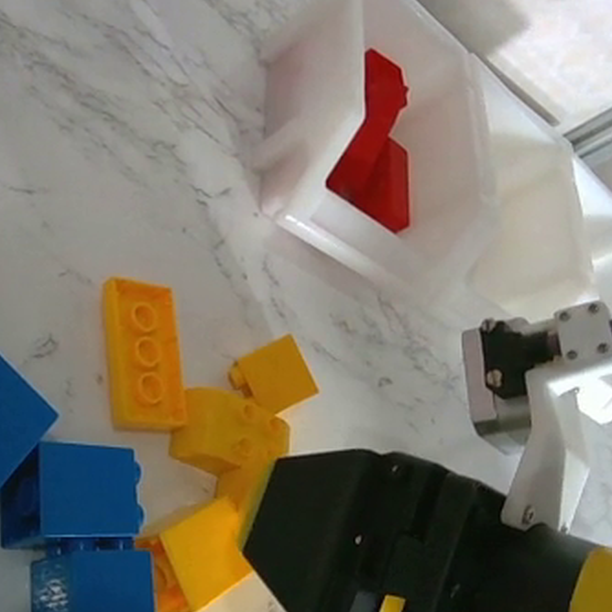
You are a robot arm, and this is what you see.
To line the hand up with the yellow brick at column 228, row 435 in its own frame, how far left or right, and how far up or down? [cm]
right: 0.5 centimetres and down: 11.0 centimetres
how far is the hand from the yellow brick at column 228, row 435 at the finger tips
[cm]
21.7 centimetres
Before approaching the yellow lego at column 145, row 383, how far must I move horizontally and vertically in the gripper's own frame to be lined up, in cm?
left: 3.0 centimetres and down: 8.7 centimetres
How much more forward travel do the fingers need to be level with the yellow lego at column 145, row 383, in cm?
19.1 centimetres
